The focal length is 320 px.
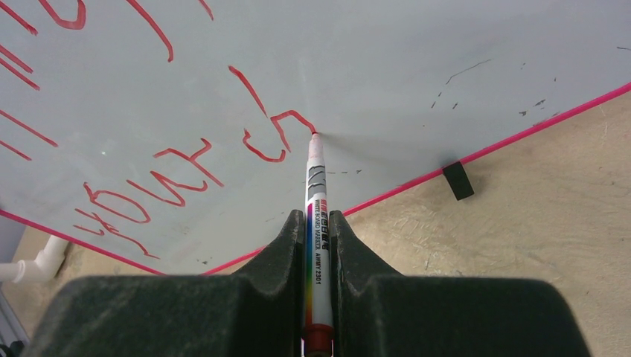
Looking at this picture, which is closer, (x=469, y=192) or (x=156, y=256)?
(x=469, y=192)

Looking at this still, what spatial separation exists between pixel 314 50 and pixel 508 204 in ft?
0.565

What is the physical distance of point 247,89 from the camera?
175 mm

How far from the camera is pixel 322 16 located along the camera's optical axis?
0.147 metres

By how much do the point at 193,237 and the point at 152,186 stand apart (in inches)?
2.70

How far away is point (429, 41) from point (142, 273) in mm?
420

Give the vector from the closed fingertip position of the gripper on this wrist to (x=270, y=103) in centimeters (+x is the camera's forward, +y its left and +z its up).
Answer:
(3.3, 2.7, 7.1)

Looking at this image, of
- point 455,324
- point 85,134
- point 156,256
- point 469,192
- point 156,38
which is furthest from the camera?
point 156,256

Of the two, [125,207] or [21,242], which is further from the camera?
[21,242]

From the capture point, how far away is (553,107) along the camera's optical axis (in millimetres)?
193

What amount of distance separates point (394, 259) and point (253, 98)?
0.164 metres

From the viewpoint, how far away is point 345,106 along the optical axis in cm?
18.6

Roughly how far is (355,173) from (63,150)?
18.8 cm

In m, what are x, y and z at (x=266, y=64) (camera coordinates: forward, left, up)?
(0.164, 0.028, 0.060)

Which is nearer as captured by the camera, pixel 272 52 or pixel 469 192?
pixel 272 52

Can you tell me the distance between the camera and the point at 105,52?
0.510ft

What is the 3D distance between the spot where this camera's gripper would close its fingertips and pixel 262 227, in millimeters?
134

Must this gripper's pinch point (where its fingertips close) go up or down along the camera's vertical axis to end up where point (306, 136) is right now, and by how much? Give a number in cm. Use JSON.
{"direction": "up", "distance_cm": 5.5}

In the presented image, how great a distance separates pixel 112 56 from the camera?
0.157 meters

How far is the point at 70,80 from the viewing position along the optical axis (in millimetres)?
166

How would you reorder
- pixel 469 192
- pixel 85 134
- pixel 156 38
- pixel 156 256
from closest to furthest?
pixel 156 38
pixel 85 134
pixel 469 192
pixel 156 256

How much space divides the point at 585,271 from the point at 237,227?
246mm

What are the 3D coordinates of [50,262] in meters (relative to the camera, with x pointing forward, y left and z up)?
(0.489, 0.415, -0.122)

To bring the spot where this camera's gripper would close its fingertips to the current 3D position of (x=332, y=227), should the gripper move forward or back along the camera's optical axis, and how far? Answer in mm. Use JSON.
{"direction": "back", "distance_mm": 22}

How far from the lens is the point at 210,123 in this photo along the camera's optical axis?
0.624ft

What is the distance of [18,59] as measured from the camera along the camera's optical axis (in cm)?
15.6

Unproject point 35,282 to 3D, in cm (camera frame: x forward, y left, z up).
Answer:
(48.4, 43.4, -15.0)
